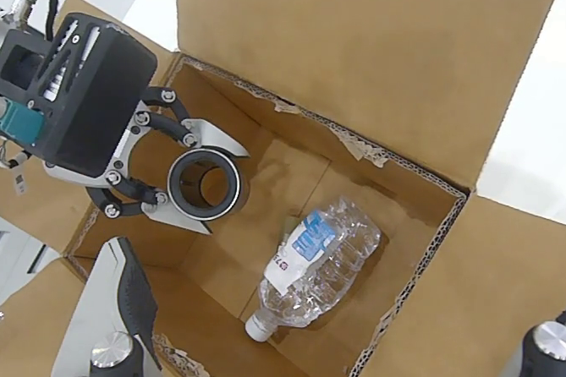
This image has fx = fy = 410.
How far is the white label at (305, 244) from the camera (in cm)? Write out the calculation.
Physical size ≈ 8.9 cm
Endpoints: (270, 282), (326, 223)
Size in the image = √((326 − 270)² + (282 − 223)²) = 81 px
Depth = focal length × physical size / size in the image = 410 × 8.9 / 81 = 45.0 cm
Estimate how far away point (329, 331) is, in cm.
44.5
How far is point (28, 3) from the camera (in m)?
0.249
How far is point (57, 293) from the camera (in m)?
0.366
